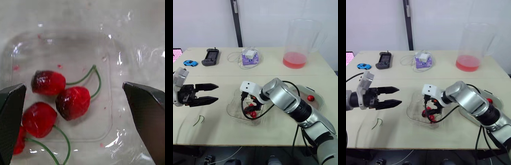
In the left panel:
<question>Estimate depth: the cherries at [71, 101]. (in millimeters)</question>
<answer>About 130 millimeters</answer>
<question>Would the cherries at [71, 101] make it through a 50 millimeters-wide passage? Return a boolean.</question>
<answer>True</answer>
